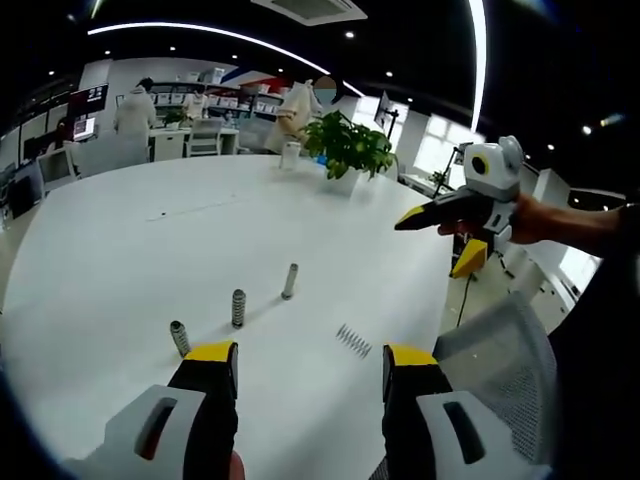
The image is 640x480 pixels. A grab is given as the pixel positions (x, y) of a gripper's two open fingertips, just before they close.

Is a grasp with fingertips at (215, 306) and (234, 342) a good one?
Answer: No

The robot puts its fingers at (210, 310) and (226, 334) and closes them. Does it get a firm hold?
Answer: No

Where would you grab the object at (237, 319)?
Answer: [[224, 298], [253, 325]]

